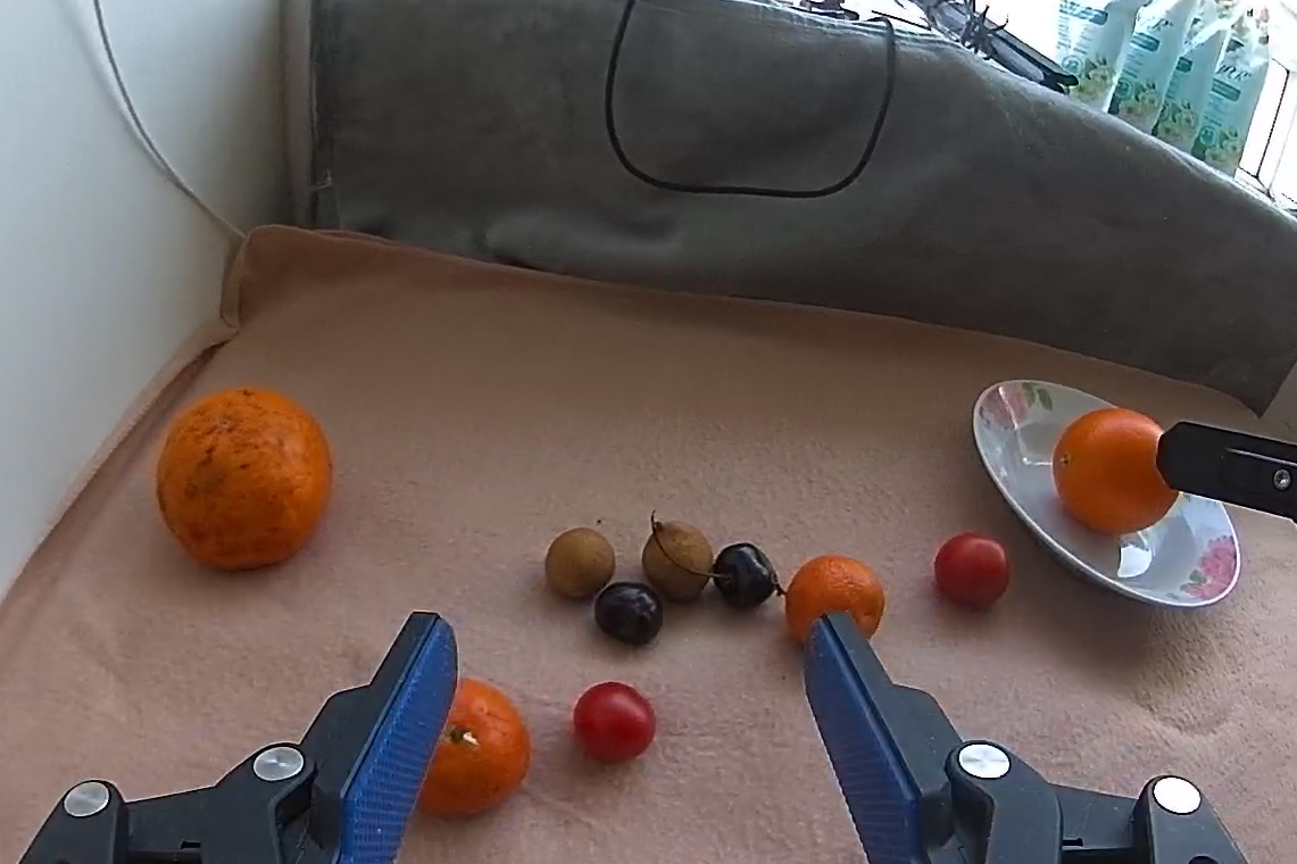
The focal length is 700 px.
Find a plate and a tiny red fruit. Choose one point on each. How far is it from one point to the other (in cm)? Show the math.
Plate: pixel (1178, 563), depth ≈ 28.3 cm
Tiny red fruit: pixel (616, 722), depth ≈ 19.5 cm
Offset in the image plane ≈ 29.4 cm
Depth offset = 28.3 − 19.5 = 8.8 cm
Total distance = √(offset in the image plane² + depth offset²) = √(29.4² + 8.8²) = 30.7 cm
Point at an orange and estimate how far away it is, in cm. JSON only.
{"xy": [1108, 481], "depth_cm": 28.5}
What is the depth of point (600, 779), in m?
0.195
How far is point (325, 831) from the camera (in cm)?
6.5
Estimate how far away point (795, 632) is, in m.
0.240
